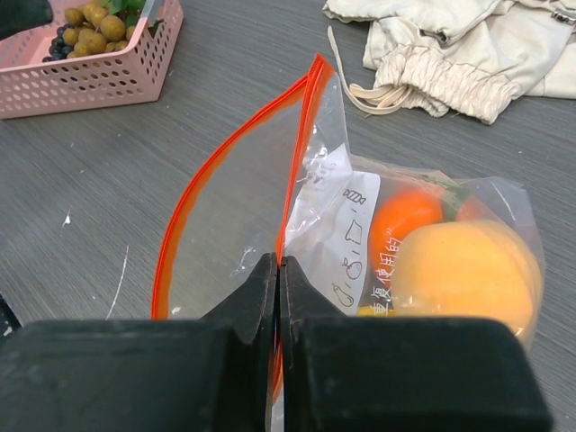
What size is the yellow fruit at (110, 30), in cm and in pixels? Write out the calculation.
Actual size ≈ 2.7 cm
Endpoints: (105, 36), (120, 20)
Size in the image = sqrt((120 - 105)^2 + (36 - 20)^2) = 22 px
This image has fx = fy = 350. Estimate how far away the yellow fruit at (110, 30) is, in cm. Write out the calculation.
Distance from the camera = focal length * actual size / size in the image = 350 * 2.7 / 22 = 43.0 cm
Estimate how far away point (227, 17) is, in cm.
53.6
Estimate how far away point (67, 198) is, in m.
0.424
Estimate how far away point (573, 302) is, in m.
0.267
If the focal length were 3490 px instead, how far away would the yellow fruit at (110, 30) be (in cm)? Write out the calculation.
Distance from the camera = focal length * actual size / size in the image = 3490 * 2.7 / 22 = 428.3 cm
